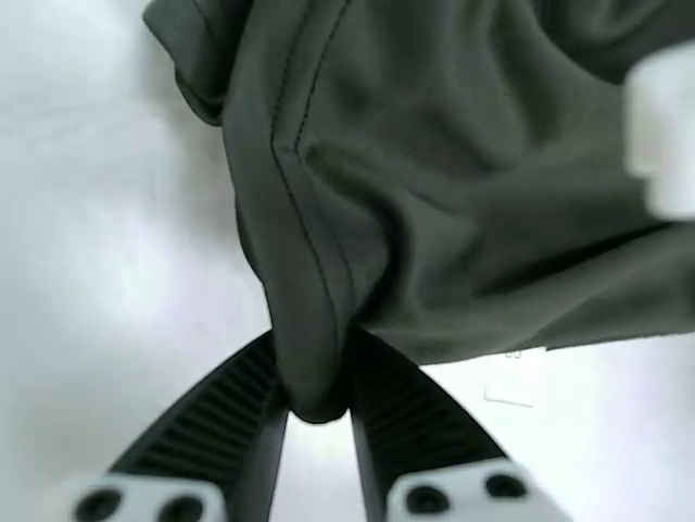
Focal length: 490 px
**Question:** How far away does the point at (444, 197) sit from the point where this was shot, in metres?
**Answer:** 0.149 metres

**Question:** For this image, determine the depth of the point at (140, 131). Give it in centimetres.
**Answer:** 14.3 centimetres

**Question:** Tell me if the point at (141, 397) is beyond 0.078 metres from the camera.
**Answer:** yes

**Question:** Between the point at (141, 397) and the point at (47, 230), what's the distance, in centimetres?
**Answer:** 7.1 centimetres

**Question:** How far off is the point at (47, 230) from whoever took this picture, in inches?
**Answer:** 6.2 inches

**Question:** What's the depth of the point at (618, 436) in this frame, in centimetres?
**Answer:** 19.7 centimetres

